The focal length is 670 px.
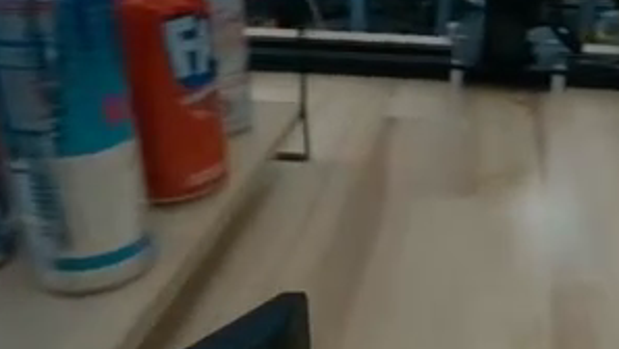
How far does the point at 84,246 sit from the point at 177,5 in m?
0.124

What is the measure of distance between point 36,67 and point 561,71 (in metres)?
0.555

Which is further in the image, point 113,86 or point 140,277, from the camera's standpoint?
point 140,277

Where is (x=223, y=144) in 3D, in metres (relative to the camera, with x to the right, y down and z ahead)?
(-0.046, -0.016, 0.403)

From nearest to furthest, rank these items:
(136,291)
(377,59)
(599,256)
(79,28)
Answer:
(79,28) → (136,291) → (599,256) → (377,59)

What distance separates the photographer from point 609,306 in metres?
0.347

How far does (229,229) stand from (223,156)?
65 mm

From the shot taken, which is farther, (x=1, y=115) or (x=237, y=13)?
(x=237, y=13)

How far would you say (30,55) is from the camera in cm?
27.3

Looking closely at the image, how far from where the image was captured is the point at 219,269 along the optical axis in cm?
40.9

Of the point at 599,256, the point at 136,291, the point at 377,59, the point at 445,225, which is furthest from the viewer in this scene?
the point at 377,59

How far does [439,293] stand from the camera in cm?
37.0

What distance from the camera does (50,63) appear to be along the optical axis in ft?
0.902

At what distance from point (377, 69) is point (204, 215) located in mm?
416

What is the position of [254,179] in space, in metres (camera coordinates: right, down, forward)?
(-0.032, 0.004, 0.433)

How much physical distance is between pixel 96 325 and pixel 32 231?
0.049m

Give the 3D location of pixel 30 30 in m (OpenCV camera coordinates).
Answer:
(-0.097, -0.051, 0.269)

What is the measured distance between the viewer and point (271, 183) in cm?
50.8

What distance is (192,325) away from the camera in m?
0.361

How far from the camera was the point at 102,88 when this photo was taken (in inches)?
11.31

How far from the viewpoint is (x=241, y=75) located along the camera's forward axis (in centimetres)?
47.1

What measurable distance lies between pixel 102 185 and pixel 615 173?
0.378 meters

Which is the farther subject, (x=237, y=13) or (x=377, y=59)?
(x=377, y=59)
